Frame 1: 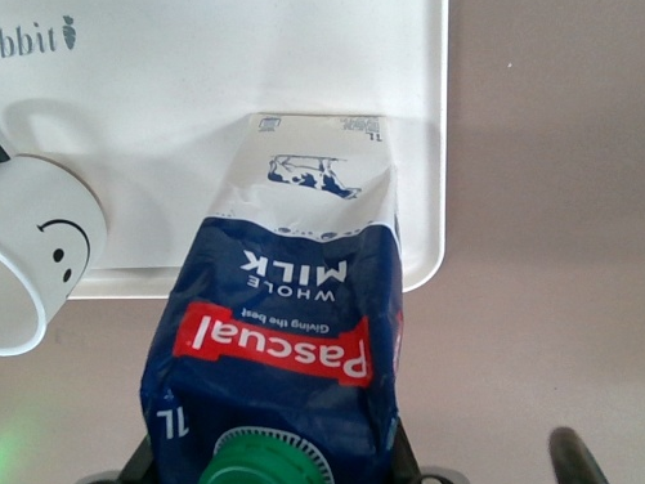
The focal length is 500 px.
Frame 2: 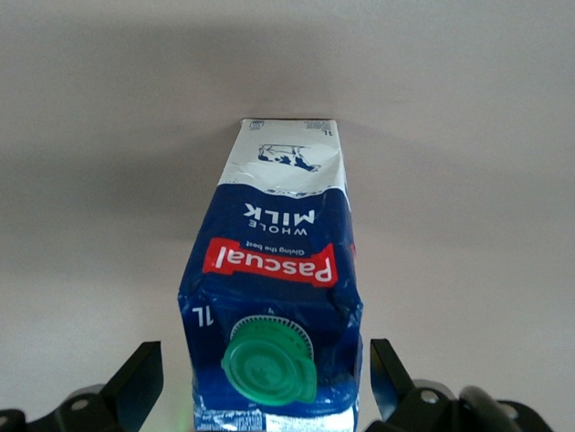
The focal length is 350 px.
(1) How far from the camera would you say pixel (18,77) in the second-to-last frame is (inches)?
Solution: 11.1 inches
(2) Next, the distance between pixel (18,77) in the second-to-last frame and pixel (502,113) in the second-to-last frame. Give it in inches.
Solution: 10.6 inches
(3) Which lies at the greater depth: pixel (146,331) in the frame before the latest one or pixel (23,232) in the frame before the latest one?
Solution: pixel (146,331) in the frame before the latest one
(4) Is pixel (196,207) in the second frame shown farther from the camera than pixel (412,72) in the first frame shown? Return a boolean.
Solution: true
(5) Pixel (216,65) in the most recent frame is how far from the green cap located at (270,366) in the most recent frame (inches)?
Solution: 8.6 inches
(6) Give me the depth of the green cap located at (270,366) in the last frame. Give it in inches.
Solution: 4.7 inches
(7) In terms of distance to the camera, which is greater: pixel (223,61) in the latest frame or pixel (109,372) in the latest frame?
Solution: pixel (109,372) in the latest frame
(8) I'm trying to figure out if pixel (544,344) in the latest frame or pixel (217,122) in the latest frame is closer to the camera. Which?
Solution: pixel (217,122) in the latest frame
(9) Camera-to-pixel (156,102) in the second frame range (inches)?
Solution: 10.8 inches
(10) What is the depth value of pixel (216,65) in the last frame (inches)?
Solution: 10.2 inches
